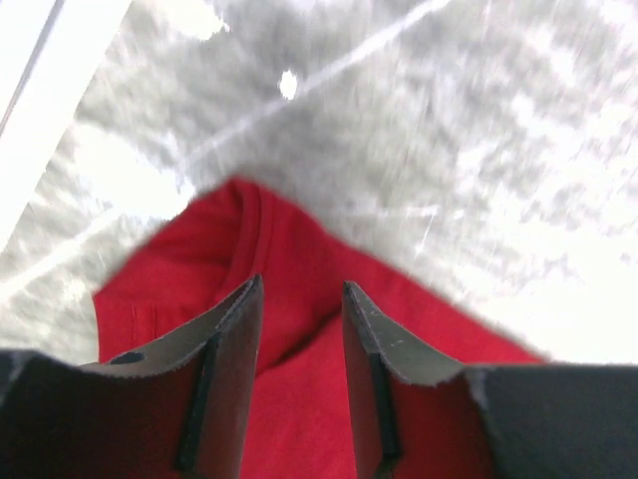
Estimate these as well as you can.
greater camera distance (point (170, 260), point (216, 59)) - point (170, 260)
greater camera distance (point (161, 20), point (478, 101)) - point (478, 101)
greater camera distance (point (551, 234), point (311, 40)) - point (551, 234)
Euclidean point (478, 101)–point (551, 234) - 90 millimetres
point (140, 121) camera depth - 157 millimetres
